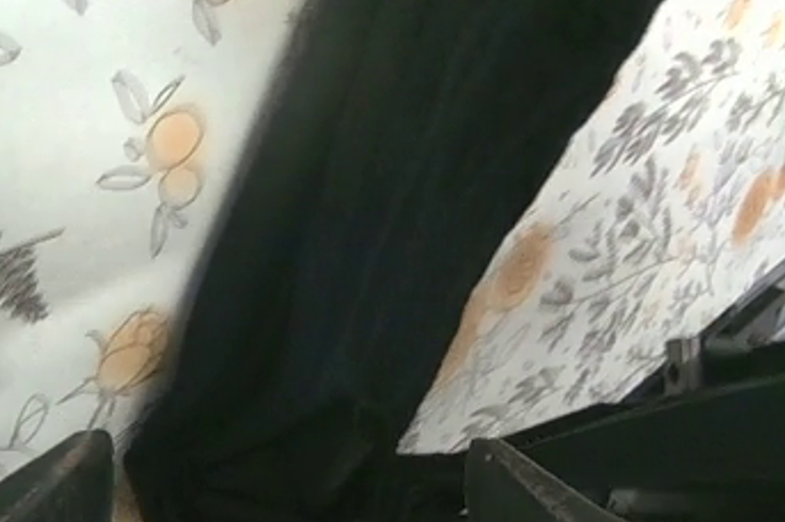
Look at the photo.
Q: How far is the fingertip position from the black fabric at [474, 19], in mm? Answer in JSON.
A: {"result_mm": 104}
